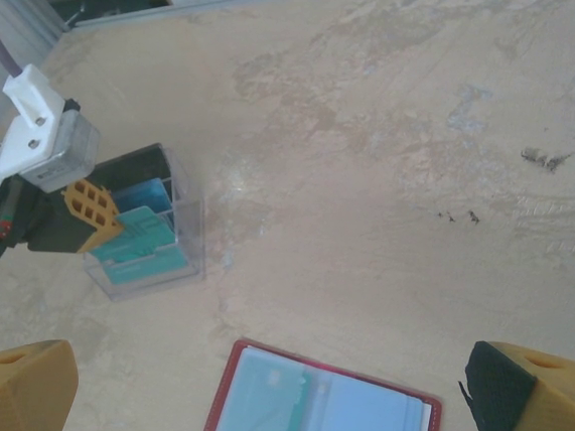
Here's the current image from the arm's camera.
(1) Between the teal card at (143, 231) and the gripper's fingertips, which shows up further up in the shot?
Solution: In the shot, the teal card at (143, 231) appears further up.
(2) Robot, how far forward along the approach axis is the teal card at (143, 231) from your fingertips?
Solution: Still 0.236 m.
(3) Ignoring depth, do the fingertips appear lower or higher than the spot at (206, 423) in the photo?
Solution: In the photo, the fingertips appear higher than the spot at (206, 423).
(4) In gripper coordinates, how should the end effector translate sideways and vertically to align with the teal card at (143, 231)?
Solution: In the tool frame, pointing the fingers straight at the teal card at (143, 231) calls for a shift of 0.115 m to the left and 0.096 m down.
